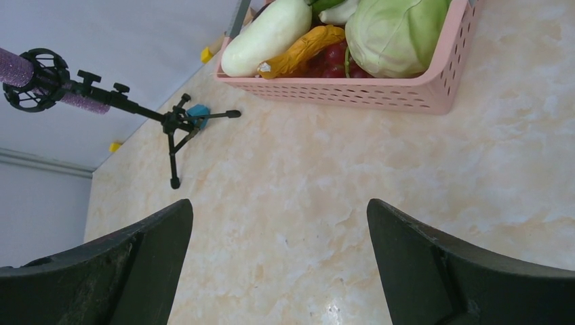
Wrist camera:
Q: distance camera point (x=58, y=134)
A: around 774 millimetres
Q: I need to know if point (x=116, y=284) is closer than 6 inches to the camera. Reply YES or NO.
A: YES
